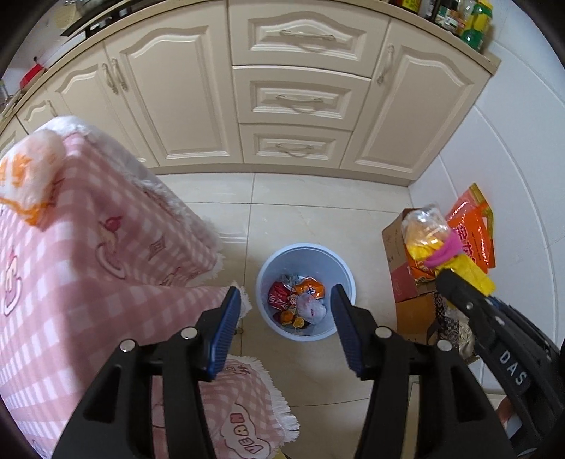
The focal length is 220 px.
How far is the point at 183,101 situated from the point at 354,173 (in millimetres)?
767

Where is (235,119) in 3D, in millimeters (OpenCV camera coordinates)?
(-167, -400, 654)

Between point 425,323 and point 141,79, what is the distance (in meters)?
1.178

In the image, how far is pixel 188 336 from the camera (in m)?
0.072

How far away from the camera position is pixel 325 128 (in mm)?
685

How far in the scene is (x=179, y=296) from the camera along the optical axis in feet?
0.547

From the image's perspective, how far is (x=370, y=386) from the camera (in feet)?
2.065

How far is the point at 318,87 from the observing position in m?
0.533

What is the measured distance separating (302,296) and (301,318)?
7.5 cm

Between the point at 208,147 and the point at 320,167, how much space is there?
1.569 feet

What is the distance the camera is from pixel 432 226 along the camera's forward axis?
13.1cm

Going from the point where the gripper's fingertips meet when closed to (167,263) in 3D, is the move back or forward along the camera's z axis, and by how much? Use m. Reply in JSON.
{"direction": "forward", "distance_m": 0.108}

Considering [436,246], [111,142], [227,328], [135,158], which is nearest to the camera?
[227,328]

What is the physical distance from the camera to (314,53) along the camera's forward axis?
0.426 m

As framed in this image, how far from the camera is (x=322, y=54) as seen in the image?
424 millimetres

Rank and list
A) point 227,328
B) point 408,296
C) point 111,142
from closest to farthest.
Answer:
point 227,328, point 111,142, point 408,296

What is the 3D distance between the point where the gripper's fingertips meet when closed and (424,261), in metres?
0.105

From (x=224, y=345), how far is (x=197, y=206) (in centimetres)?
89.4

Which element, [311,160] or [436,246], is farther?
[311,160]

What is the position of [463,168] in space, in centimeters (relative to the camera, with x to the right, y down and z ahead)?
(66.2, -24.9, 57.0)

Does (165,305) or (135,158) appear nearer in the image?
(165,305)

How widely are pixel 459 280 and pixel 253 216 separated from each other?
0.815 metres

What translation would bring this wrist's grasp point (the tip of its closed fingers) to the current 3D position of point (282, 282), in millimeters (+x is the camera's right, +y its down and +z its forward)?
(-6, 123, 595)

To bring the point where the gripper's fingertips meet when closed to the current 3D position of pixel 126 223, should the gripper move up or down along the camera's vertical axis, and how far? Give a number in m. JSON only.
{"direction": "up", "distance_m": 0.045}

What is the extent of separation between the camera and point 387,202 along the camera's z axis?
945 millimetres

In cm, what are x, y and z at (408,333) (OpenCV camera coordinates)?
(44.4, 35.0, 63.2)
